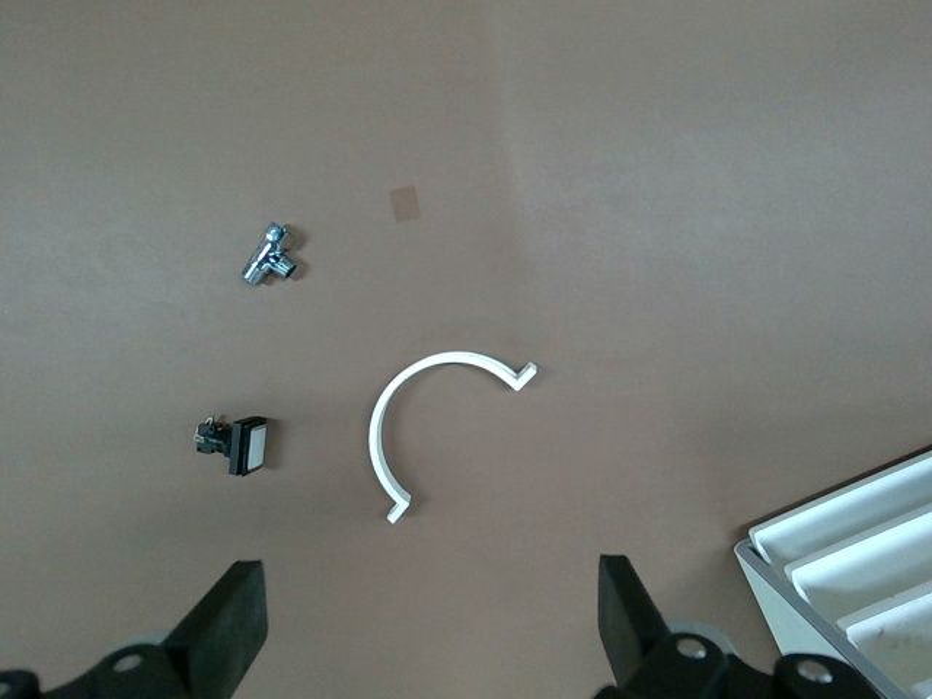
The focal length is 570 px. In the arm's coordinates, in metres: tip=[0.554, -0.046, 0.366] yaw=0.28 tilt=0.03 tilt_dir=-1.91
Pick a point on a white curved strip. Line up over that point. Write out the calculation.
White curved strip: at (516, 379)
Spot straight below the gripper: (467, 376)
Error right in the image ≈ 0.044 m
Error up in the image ≈ 0.000 m
Image right, in the arm's axes = (cos(yaw), sin(yaw)) = (cos(0.28), sin(0.28)) = (0.961, 0.276)
Image up, in the arm's axes = (-sin(yaw), cos(yaw)) = (-0.276, 0.961)
Move = error right · image right + error up · image up = 0.044 · (0.961, 0.276) + 0.000 · (-0.276, 0.961) = (0.042, 0.012) m
Target = tip + move = (0.554, -0.046) + (0.042, 0.012) = (0.596, -0.034) m
Distance to move = √(0.042² + 0.012²) = 0.044 m
Already lined up (within 0.02 m)? 0.044 ≥ 0.02, so no
